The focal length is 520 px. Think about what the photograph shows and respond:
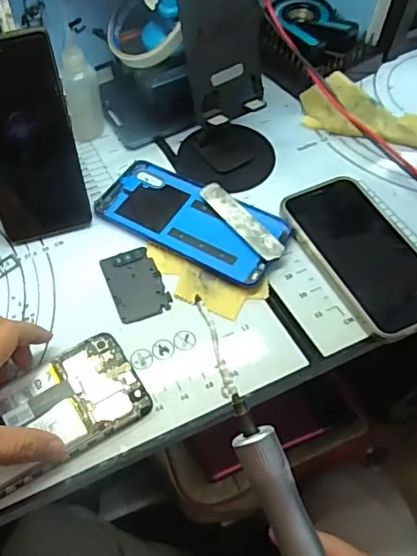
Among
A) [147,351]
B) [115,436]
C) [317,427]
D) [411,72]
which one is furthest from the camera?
[317,427]

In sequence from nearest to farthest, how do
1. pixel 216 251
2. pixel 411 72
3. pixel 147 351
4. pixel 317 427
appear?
pixel 147 351 < pixel 216 251 < pixel 411 72 < pixel 317 427

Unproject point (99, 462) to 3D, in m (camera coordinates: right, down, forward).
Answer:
(-0.076, 0.127, 0.353)

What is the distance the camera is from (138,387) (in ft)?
1.223

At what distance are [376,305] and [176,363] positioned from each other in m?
0.376

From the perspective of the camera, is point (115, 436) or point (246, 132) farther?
point (246, 132)

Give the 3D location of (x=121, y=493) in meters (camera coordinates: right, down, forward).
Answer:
(-0.137, 0.337, 0.800)

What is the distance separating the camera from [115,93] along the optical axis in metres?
0.537

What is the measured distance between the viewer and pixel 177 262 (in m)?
0.440

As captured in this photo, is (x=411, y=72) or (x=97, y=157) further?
(x=411, y=72)

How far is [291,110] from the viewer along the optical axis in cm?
55.1

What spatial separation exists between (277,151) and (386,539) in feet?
1.423

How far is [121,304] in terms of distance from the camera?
415 mm

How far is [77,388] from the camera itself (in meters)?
0.367

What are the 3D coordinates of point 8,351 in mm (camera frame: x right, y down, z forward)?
(-130, 48, 325)

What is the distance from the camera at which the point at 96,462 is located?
13.85 inches

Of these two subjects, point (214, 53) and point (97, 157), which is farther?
point (97, 157)

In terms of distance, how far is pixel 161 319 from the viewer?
1.343 ft

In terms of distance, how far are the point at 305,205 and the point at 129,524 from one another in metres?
0.553

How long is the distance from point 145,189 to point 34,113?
0.125m

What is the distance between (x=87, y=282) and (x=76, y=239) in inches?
1.84

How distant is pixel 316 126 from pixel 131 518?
638mm

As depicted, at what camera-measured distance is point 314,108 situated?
21.59 inches
